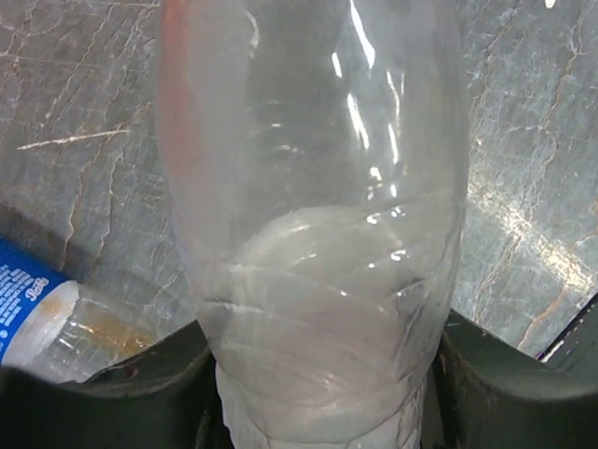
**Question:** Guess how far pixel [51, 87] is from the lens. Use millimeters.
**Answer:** 304 mm

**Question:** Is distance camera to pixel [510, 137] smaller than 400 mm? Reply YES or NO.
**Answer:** YES

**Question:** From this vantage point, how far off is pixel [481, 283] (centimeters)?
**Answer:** 29.6 cm

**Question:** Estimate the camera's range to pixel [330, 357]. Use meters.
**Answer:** 0.070 m

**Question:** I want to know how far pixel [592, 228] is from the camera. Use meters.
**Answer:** 0.291 m

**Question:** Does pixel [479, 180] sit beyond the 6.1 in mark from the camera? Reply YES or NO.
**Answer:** YES

